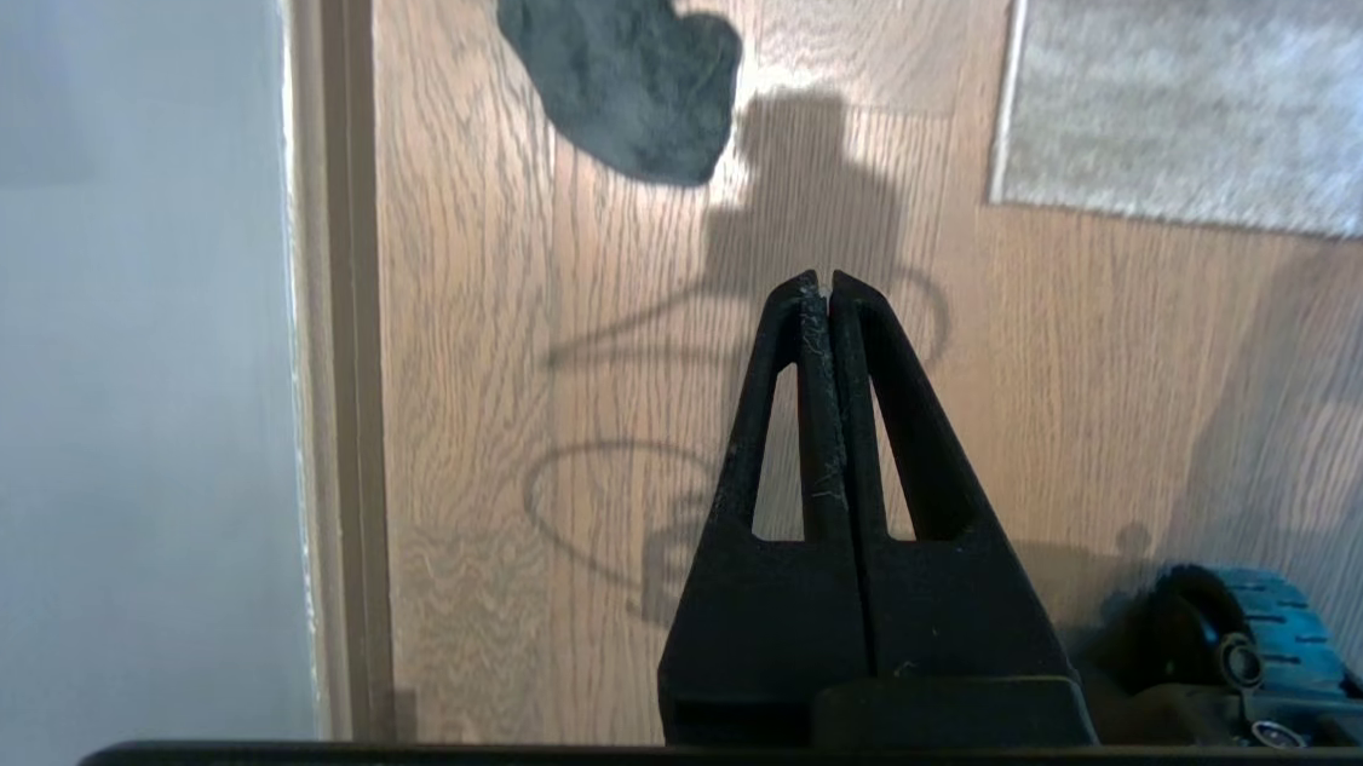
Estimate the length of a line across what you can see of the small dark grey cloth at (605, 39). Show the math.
Physical span ≈ 13.7 cm
Edges: (507, 39), (740, 39)
Apparent span = 740 − 507 = 233 px
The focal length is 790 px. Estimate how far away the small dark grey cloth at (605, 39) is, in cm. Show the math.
Distance = focal length × physical span ÷ apparent span = 790 × 13.7 ÷ 233 = 46.5 cm
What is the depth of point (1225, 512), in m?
0.579
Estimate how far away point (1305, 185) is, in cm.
50.7
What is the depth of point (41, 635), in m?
0.315
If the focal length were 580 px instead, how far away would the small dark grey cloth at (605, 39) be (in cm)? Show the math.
Distance = focal length × physical span ÷ apparent span = 580 × 13.7 ÷ 233 = 34.1 cm
